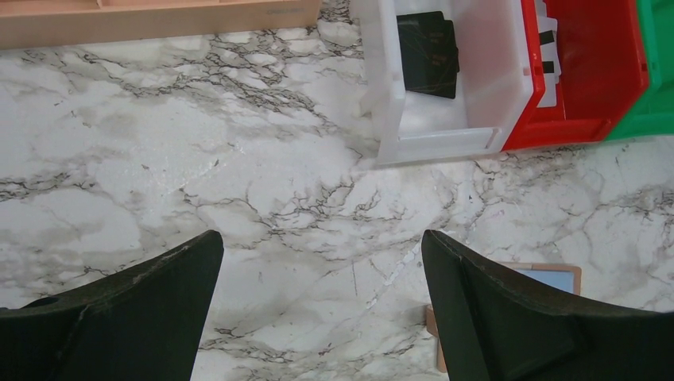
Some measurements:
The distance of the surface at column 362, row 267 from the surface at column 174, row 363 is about 22.2 cm.
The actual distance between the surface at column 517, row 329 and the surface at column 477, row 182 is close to 29.1 cm.
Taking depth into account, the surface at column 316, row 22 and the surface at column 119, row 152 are 20.3 cm apart.
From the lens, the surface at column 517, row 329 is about 7.3 cm away.
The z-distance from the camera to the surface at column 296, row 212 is 30.2 cm.
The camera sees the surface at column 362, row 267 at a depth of 31.3 cm.
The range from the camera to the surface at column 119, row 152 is 27.3 cm.
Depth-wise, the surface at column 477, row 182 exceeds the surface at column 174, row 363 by 24.1 cm.
